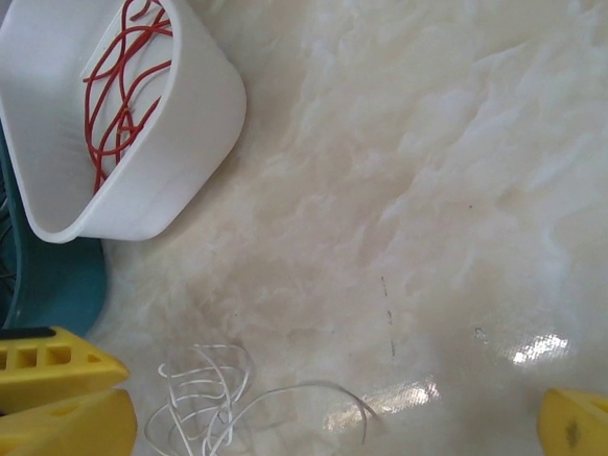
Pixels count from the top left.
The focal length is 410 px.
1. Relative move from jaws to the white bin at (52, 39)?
24.2 centimeters to the left, 8.8 centimeters up, 32.9 centimeters forward
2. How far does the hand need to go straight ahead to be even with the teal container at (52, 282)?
16.9 centimeters
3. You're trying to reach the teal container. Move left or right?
left
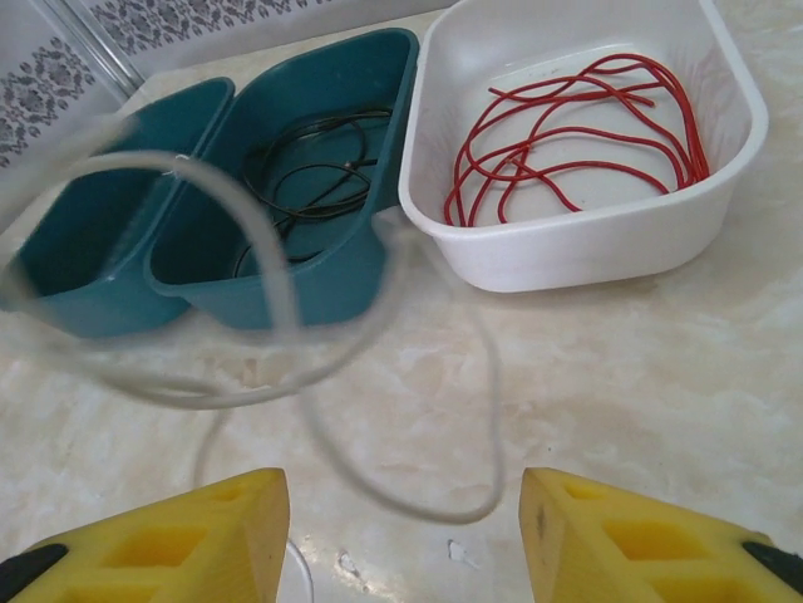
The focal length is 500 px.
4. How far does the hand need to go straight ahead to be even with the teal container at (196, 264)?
25.3 centimeters
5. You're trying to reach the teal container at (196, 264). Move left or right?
left
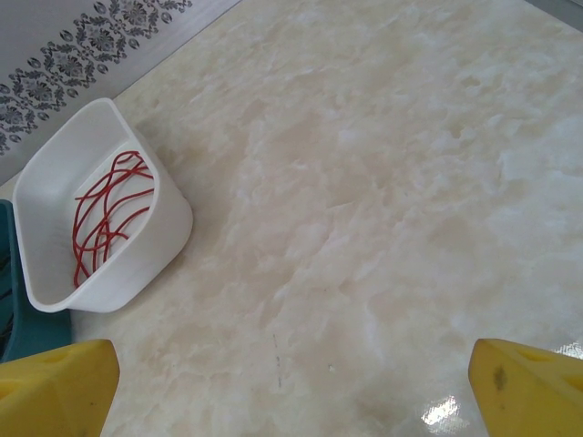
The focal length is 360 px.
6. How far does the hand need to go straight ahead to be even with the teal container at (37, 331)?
17.9 centimeters
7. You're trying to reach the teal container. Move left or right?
left
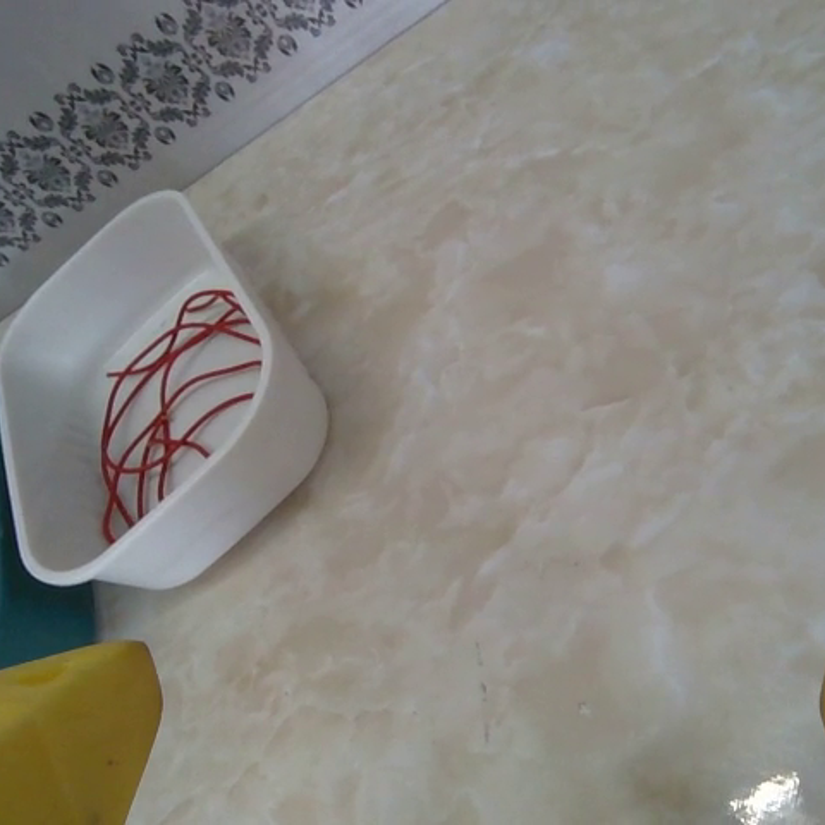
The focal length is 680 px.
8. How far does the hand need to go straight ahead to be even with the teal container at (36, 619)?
18.5 centimeters
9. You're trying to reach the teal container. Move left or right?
left
